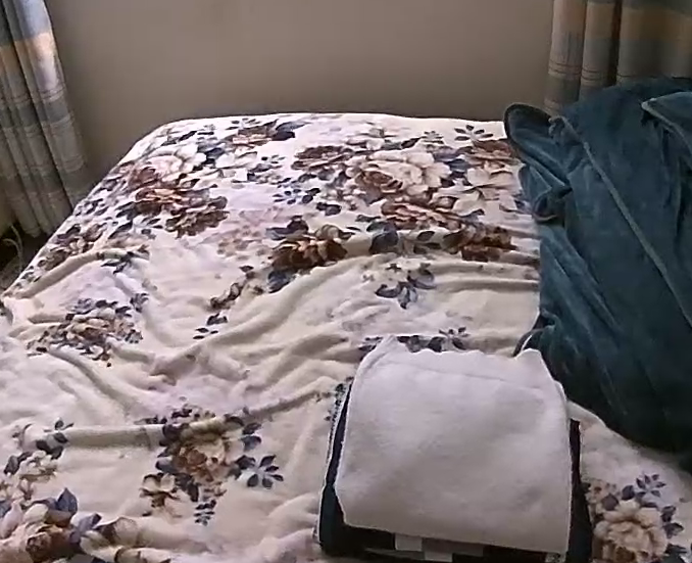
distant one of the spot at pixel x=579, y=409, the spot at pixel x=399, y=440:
The spot at pixel x=579, y=409
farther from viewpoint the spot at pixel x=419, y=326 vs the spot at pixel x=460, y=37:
The spot at pixel x=460, y=37
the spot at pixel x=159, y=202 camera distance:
4ft
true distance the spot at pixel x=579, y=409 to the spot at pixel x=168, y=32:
5ft
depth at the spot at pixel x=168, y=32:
6ft
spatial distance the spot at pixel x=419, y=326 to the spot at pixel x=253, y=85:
4ft
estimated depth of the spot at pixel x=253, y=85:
6ft
